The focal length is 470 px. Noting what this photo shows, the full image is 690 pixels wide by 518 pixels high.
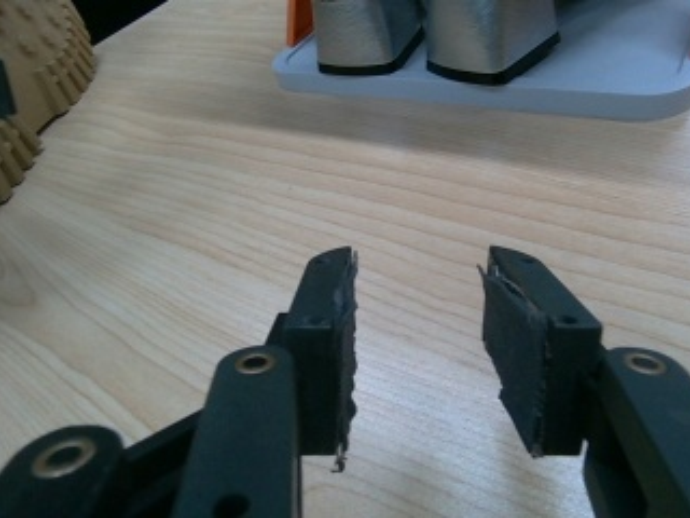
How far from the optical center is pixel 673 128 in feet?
0.593

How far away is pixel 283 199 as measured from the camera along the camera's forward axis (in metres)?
0.226

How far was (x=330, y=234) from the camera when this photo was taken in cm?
20.0

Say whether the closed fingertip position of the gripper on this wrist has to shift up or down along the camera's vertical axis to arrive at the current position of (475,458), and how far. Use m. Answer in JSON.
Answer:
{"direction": "down", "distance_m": 0.048}

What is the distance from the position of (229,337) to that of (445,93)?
15.8 centimetres

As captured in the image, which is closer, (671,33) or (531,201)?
(531,201)

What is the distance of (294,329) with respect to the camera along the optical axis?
2.87 inches

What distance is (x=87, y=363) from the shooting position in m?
0.192

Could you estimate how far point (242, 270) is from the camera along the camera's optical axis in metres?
0.201

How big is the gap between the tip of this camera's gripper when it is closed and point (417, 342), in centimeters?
4.7

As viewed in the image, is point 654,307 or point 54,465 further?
point 654,307

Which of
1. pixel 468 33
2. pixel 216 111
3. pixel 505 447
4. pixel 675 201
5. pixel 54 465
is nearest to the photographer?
pixel 54 465

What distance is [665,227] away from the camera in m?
0.152

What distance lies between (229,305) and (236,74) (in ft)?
0.707

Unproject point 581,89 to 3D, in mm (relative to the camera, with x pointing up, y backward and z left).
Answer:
(74, -197, -104)

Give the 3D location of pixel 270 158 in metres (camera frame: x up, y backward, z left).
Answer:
(0.053, -0.253, 0.039)

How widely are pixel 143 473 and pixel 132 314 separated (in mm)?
154

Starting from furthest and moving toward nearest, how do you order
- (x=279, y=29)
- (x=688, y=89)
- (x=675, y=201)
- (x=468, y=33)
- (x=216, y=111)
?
(x=279, y=29)
(x=216, y=111)
(x=468, y=33)
(x=688, y=89)
(x=675, y=201)

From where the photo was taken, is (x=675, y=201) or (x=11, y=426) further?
(x=11, y=426)

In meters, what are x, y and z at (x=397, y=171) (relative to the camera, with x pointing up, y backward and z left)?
(0.040, -0.214, -0.025)

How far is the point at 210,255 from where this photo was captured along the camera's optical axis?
0.702 ft

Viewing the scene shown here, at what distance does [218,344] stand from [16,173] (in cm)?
23.4

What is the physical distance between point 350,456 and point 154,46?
0.423 metres

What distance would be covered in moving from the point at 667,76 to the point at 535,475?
0.572 ft

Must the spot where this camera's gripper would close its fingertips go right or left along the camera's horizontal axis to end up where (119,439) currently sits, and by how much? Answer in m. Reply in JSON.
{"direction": "left", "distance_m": 0.045}

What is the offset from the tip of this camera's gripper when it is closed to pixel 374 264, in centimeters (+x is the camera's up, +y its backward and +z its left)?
(0.4, -7.0, 0.6)

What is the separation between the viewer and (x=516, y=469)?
119mm
